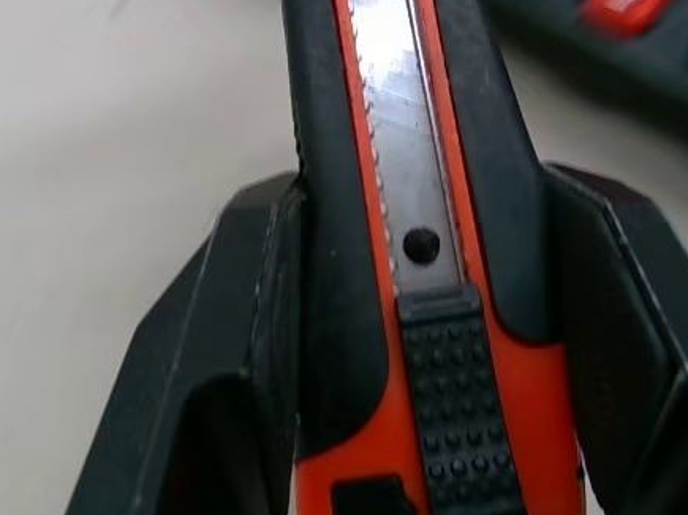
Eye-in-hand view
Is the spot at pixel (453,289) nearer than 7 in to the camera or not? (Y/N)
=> Y.
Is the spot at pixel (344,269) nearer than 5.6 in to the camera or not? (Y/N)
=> Y.
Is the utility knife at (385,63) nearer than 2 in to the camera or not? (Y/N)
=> N.
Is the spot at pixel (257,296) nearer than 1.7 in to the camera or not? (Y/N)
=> N.
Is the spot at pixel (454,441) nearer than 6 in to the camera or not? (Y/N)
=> Y.
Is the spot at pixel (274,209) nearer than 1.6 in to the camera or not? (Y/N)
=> N.
